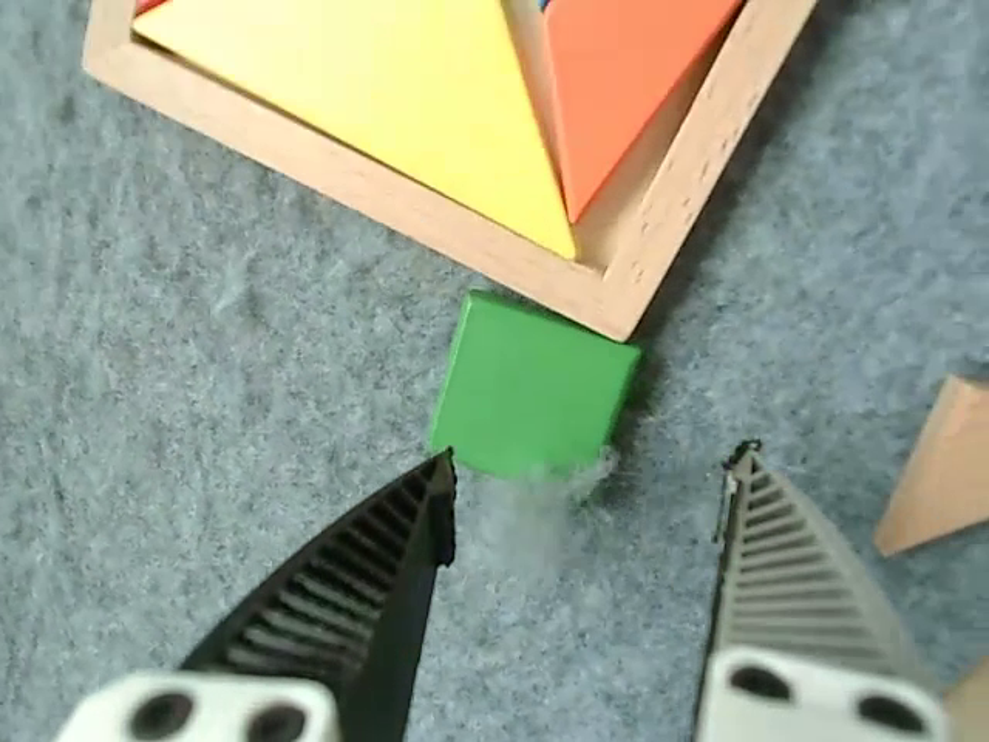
| the green square - width | 0.034 m |
| estimated 3D distance, the green square at [533, 388] to the tan triangle at [943, 472] | 0.072 m |
| the green square depth value | 0.133 m |
